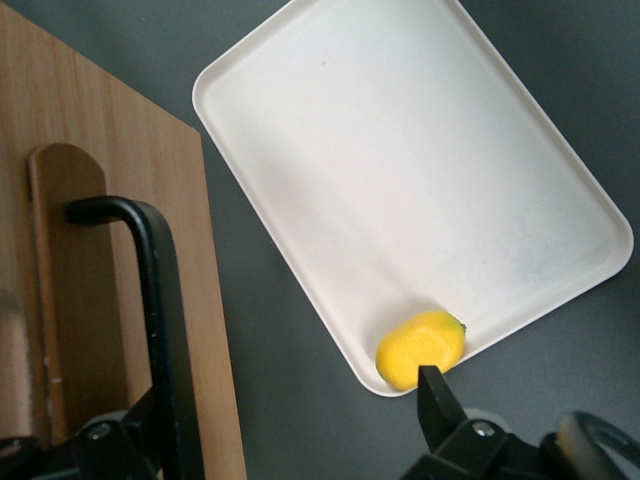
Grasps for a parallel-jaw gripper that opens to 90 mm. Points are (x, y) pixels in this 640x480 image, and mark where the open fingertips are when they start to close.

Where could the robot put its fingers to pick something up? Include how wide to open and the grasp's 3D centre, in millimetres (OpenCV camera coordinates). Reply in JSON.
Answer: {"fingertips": [[399, 308], [439, 378]], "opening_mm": 71, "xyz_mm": [85, 92, 345]}

